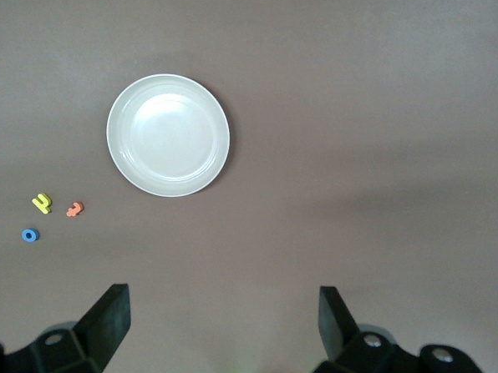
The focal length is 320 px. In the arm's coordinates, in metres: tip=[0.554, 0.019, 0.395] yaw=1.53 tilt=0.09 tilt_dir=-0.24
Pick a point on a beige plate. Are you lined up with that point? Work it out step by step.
Beige plate: pixel (167, 134)
Going straight down, the gripper lands at: (244, 162)
Error right in the picture ~ -0.126 m
Error up in the picture ~ 0.050 m
Picture right, in the arm's axes = (cos(yaw), sin(yaw)) = (cos(1.53), sin(1.53)) = (0.041, 0.999)
Picture up, in the arm's axes = (-sin(yaw), cos(yaw)) = (-0.999, 0.041)
Move = error right * picture right + error up * picture up = -0.126 * (0.041, 0.999) + 0.050 * (-0.999, 0.041) = (-0.055, -0.124) m
New position = tip + move = (0.554, 0.019) + (-0.055, -0.124) = (0.499, -0.105) m
Distance to move = sqrt((-0.055)**2 + (-0.124)**2) = 0.136 m
Lined up (within 0.02 m)? 0.136 >= 0.02, so no
